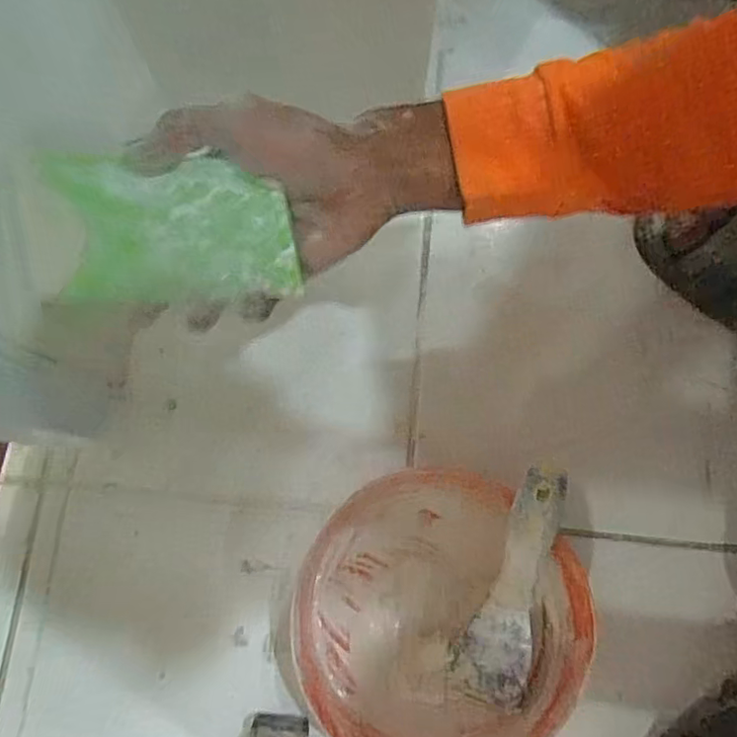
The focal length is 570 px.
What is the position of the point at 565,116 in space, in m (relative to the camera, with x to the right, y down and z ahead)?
(0.105, -0.134, 0.302)

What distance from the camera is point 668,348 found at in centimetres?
49.6

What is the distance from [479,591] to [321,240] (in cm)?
29.6

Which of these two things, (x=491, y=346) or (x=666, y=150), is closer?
(x=666, y=150)

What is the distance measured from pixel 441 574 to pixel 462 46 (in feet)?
1.654

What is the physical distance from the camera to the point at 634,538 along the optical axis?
0.472 m

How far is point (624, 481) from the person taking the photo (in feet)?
1.584

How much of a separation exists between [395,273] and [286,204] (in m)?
0.208

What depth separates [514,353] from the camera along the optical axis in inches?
19.99

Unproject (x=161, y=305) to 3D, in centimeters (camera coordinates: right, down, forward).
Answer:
(-12.2, -3.7, 33.6)

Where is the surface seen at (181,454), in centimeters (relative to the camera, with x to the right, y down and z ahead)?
(-15.8, 7.3, 48.2)

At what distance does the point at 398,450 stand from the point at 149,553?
22.0 cm

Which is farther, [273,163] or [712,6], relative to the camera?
[712,6]

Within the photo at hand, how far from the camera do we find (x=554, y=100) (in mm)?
303

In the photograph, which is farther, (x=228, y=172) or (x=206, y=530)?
(x=206, y=530)

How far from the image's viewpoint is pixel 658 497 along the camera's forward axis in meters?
0.483

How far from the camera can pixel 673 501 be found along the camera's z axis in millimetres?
482

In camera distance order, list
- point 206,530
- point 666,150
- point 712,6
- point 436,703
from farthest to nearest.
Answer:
point 712,6, point 206,530, point 436,703, point 666,150

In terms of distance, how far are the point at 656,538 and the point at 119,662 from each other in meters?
0.443

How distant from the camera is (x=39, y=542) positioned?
45.9cm

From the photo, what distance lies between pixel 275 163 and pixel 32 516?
35.9 cm

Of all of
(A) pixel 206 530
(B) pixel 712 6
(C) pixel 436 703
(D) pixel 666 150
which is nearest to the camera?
(D) pixel 666 150

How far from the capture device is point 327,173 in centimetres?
31.1
